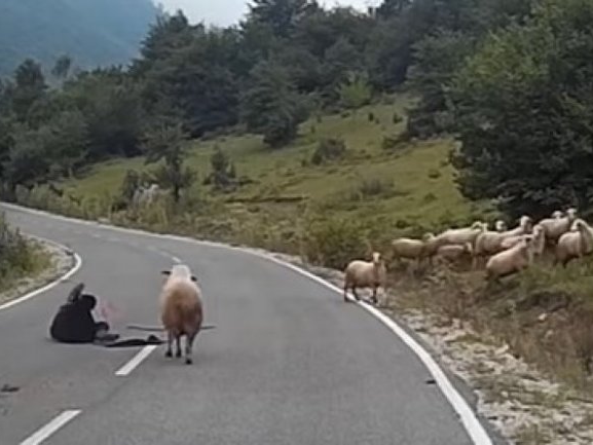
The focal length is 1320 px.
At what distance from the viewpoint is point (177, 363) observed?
14745 mm

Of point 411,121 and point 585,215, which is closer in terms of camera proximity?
point 585,215

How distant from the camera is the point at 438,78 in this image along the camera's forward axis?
78.2 metres

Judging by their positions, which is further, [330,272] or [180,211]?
[180,211]

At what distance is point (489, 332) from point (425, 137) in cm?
5515

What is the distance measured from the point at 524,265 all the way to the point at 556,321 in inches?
181

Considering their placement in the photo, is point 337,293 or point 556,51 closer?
point 337,293

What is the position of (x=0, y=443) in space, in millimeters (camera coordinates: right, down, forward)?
(-2206, 1646, 9797)

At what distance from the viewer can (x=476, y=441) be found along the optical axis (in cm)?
994

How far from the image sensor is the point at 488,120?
35331mm

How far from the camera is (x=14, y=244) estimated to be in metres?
35.1

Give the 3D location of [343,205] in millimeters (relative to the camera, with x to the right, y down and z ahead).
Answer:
(1986, -734, 55289)

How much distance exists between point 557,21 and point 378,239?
7.77 metres

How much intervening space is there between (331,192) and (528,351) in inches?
1706

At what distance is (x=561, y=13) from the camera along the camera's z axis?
1399 inches

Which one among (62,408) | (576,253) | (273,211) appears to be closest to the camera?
(62,408)

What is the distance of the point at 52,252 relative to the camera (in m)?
45.9

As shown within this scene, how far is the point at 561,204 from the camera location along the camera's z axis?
33399 mm

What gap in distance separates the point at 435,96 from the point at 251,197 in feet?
58.2

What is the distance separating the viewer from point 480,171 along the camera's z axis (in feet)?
117

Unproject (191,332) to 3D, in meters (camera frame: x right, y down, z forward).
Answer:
(-1.20, 1.26, 15.09)

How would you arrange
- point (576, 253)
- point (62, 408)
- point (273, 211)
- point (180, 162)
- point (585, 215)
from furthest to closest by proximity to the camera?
point (180, 162)
point (273, 211)
point (585, 215)
point (576, 253)
point (62, 408)

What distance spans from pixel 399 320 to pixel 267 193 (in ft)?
142
